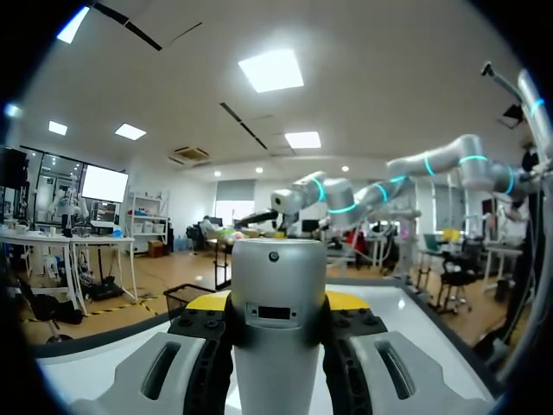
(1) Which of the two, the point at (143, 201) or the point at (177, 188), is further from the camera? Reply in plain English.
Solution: The farther one is the point at (177, 188).
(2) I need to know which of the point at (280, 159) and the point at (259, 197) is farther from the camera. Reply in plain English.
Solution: That's the point at (259, 197).
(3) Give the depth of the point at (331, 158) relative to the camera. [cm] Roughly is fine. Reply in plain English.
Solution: Depth: 398 centimeters.
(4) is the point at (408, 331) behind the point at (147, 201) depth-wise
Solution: no
